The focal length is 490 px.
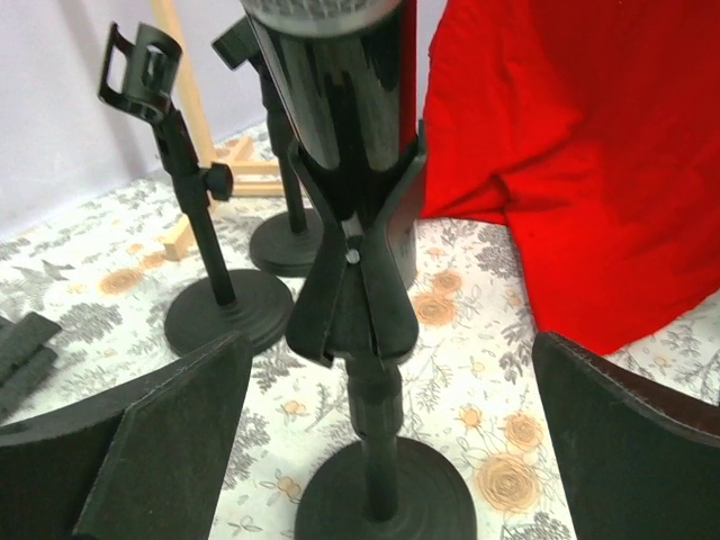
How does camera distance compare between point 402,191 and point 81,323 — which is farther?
point 81,323

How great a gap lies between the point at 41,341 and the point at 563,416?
41.3 cm

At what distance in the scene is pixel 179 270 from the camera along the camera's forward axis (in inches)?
20.27

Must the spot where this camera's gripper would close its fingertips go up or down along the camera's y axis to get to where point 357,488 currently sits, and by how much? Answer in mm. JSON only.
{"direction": "down", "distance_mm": 114}

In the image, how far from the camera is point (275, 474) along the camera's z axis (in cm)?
32.8

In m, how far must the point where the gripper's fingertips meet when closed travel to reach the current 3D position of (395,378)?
0.059

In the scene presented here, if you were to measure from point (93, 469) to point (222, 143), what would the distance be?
0.747m

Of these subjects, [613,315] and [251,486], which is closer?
[251,486]

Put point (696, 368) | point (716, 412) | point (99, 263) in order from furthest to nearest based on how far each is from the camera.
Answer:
point (99, 263) > point (696, 368) > point (716, 412)

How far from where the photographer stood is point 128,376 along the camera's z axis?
408mm

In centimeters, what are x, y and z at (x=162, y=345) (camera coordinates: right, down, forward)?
(-16.9, 6.6, 43.1)

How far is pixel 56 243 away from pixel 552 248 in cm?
54.6

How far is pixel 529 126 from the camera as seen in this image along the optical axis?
1.740ft

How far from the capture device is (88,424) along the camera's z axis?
7.8 centimetres

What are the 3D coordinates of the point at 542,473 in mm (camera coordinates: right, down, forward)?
(122, 135, 309)

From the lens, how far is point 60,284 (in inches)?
20.11

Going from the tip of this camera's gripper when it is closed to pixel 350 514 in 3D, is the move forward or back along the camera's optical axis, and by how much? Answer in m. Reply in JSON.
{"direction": "forward", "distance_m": 0.133}

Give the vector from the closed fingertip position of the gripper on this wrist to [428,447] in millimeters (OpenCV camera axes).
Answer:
(35, 97, 168)

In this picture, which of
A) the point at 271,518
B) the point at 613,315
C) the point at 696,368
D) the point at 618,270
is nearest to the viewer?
the point at 271,518

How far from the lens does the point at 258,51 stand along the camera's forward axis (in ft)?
1.328

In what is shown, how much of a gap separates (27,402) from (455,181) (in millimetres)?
442

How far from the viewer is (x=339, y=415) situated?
0.360 m

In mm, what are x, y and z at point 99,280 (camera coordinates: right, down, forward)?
(-261, 11, 511)

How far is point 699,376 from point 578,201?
234 millimetres

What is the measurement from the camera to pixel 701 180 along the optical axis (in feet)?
1.351

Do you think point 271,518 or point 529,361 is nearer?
point 271,518

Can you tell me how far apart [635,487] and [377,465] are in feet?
0.567
